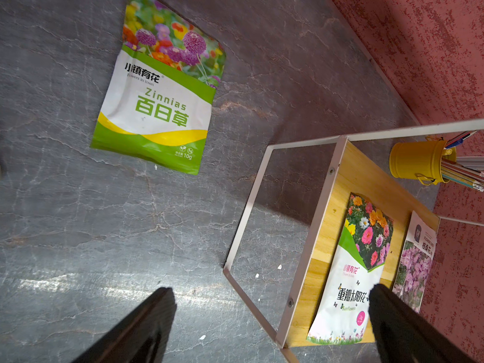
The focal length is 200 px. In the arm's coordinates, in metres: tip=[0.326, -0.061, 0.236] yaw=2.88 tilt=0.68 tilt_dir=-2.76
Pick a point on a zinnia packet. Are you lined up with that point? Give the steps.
Zinnia packet: at (159, 103)
Going straight down, the gripper lands at: (183, 207)
Gap right in the image ≈ -0.025 m
Gap up in the image ≈ 0.126 m
Image right, in the arm's axes = (cos(yaw), sin(yaw)) = (cos(2.88), sin(2.88)) = (-0.966, 0.259)
Image up, in the arm's axes = (-sin(yaw), cos(yaw)) = (-0.259, -0.966)
Move = gap right × image right + gap up × image up = -0.025 × (-0.966, 0.259) + 0.126 × (-0.259, -0.966) = (-0.008, -0.128) m
Target = tip + move = (0.326, -0.061) + (-0.008, -0.128) = (0.318, -0.189) m
Length of the move = √((-0.008)² + (-0.128)²) = 0.128 m
Lined up (within 0.02 m)? 0.128 ≥ 0.02, so no
